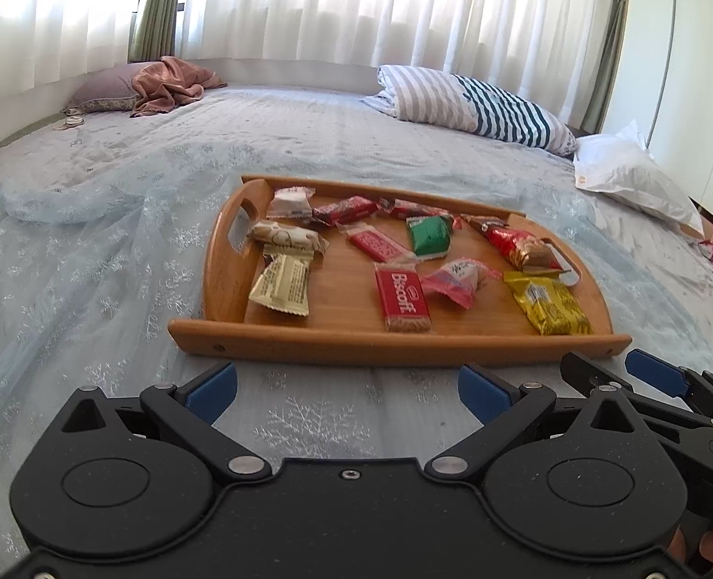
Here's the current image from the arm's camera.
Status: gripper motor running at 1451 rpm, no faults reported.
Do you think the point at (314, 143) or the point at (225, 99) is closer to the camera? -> the point at (314, 143)
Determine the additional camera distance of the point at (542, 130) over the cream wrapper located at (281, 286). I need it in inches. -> 37.5 in
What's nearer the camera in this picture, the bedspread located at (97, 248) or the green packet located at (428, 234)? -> the bedspread
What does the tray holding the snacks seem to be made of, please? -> The tray seems to be made of wood.
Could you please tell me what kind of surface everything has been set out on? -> Everything is set out on what looks like a bed covered with light, patterned fabric.
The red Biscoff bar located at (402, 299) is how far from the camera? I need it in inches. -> 10.0 in
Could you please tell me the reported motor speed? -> 1451 rpm
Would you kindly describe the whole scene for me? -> Several wrapped snacks in red, green, yellow, pink and cream packaging are spread out in a tray with raised handles. Behind it are a striped pillow or bedding item, a cushion with a pinkish cloth, and a white plastic-looking bag. Pale curtains hang along the back, and a black gripper with blue pads is in the foreground.
